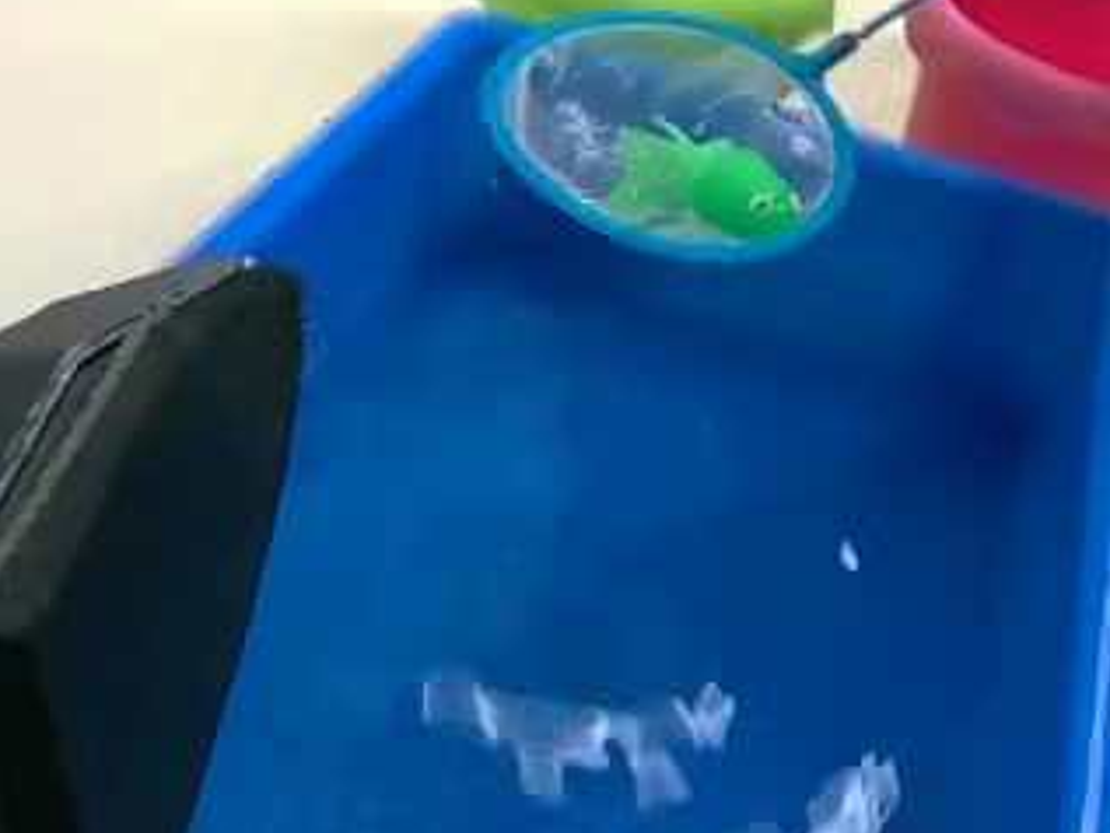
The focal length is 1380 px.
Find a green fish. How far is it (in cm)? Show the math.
Position in the image: (716, 183)
Edges: (626, 168), (789, 190)
Size in pixels = √((789 - 626)² + (190 - 168)²) = 164 px
Actual size ≈ 3.5 cm
Depth = focal length · actual size / size in pixels = 1380 · 3.5 / 164 = 29.5 cm
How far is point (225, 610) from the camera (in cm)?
8.3
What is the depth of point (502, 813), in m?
0.259
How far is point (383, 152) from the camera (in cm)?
33.1
